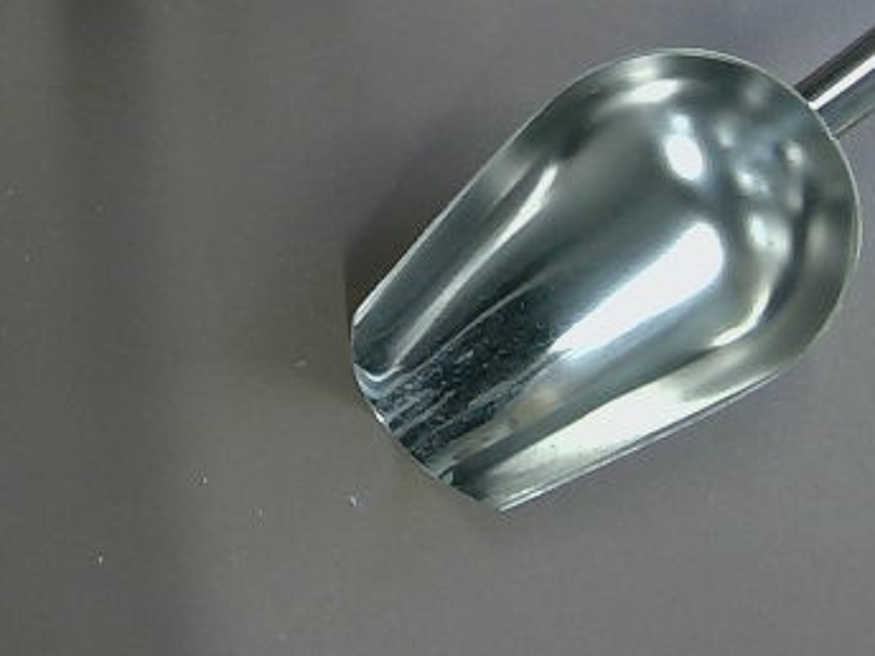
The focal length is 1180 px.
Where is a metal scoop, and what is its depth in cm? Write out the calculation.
Location: (654, 245)
Endpoints: (636, 57), (850, 271)
Size in the image = sqrt((850 - 636)**2 + (271 - 57)**2) = 303 px
Physical size ~ 8.3 cm
Distance from the camera = focal length * physical size / size in the image = 1180 * 8.3 / 303 = 32.3 cm
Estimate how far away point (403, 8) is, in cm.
35.8
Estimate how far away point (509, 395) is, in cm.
33.8
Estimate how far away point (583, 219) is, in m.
0.336
